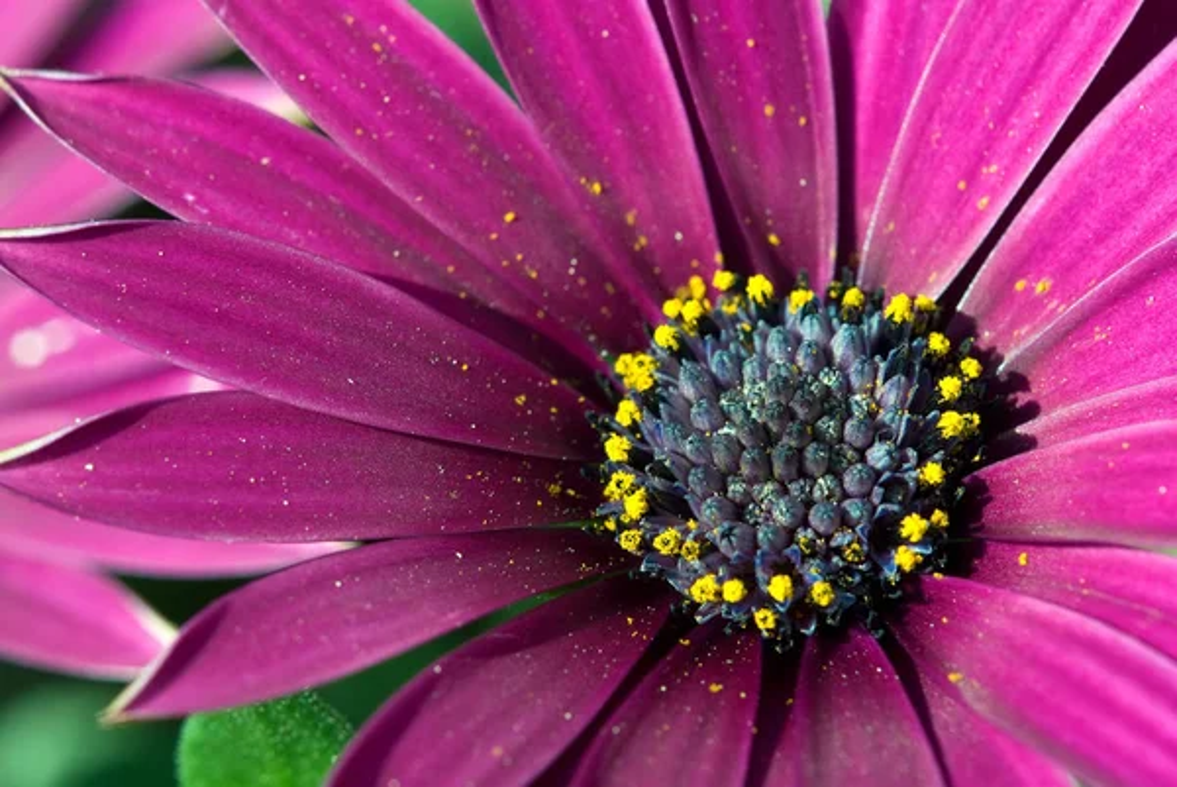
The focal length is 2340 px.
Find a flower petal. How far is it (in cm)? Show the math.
Position in the image: (354, 613)
Endpoints: (110, 711), (613, 546)
Apparent span = √((613 − 110)² + (711 − 546)²) = 529 px
Real span ≈ 1.9 cm
Distance = focal length × real span ÷ apparent span = 2340 × 1.9 ÷ 529 = 8.4 cm
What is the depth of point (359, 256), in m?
0.098
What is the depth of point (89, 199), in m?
0.121
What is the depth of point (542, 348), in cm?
10.4
